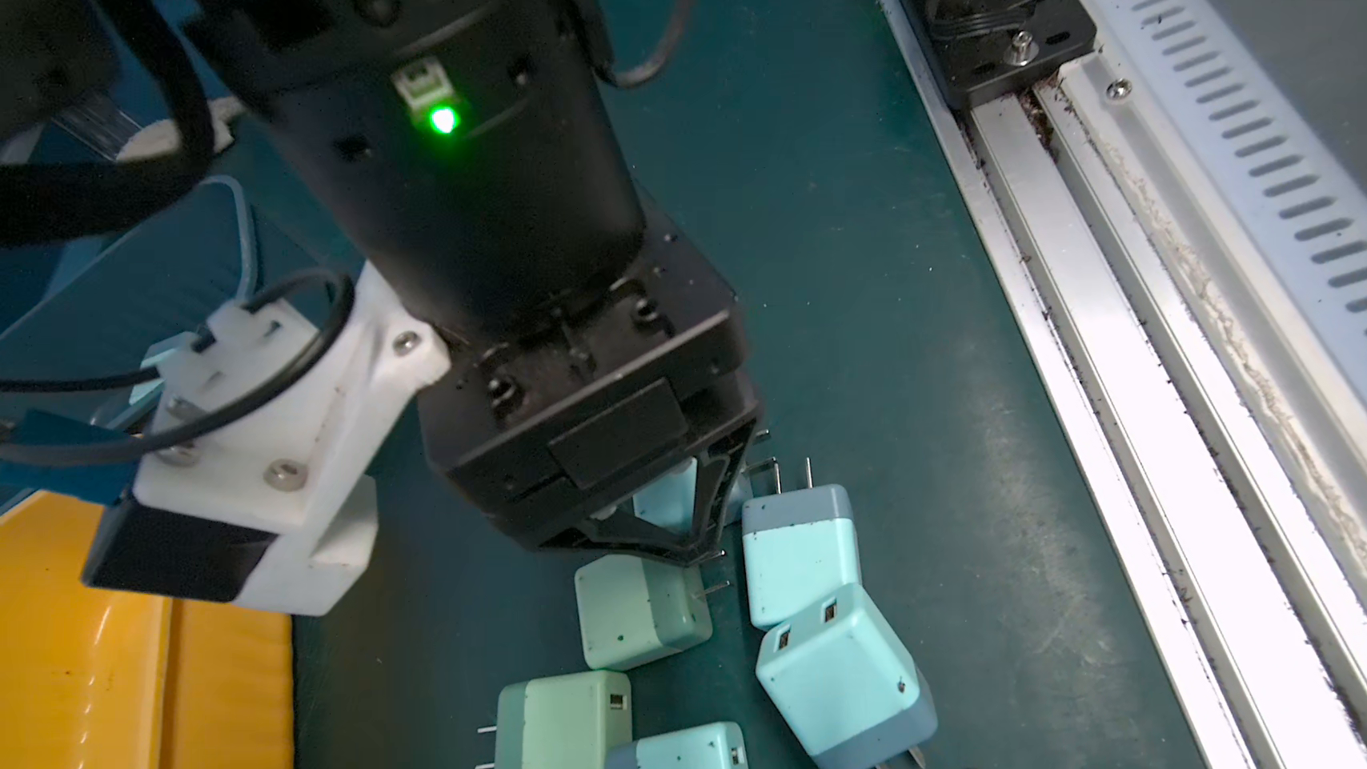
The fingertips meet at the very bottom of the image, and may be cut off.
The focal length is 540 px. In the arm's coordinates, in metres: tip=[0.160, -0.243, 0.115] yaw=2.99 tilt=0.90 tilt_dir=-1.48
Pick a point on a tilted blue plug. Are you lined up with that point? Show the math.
Tilted blue plug: pixel (840, 677)
Where the gripper would land if lowered vertically: (833, 740)
Error right in the image ≈ 0.005 m
Error up in the image ≈ 0.016 m
Image right, in the arm's axes = (cos(yaw), sin(yaw)) = (cos(2.99), sin(2.99)) = (-0.989, 0.151)
Image up, in the arm's axes = (-sin(yaw), cos(yaw)) = (-0.151, -0.989)
Move = error right × image right + error up × image up = 0.005 × (-0.989, 0.151) + 0.016 × (-0.151, -0.989) = (-0.007, -0.015) m
Target = tip + move = (0.160, -0.243) + (-0.007, -0.015) = (0.153, -0.258) m
Length of the move = √((-0.007)² + (-0.015)²) = 0.017 m
Lined up (within 0.02 m)? 0.017 < 0.02, so yes
